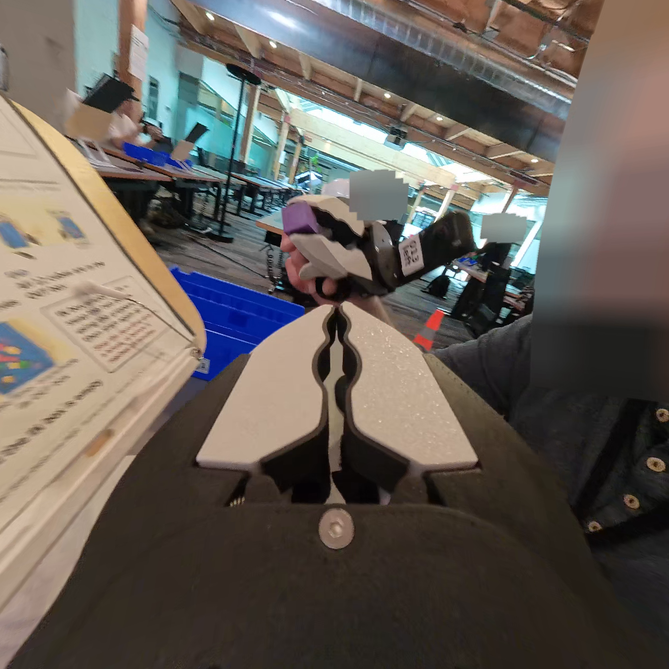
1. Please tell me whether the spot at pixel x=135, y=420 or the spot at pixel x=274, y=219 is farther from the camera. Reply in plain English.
It would be the spot at pixel x=274, y=219.
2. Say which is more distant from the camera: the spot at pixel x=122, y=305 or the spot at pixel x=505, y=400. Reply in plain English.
The spot at pixel x=505, y=400 sits farther back.
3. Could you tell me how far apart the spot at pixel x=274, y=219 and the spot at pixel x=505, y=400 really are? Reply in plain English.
Around 1935mm, point to point.
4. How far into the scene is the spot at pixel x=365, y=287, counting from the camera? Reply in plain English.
The depth is 264mm.
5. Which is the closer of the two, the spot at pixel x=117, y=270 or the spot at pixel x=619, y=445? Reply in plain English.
The spot at pixel x=117, y=270.
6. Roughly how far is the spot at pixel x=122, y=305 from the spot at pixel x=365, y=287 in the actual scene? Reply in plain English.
They're about 199mm apart.
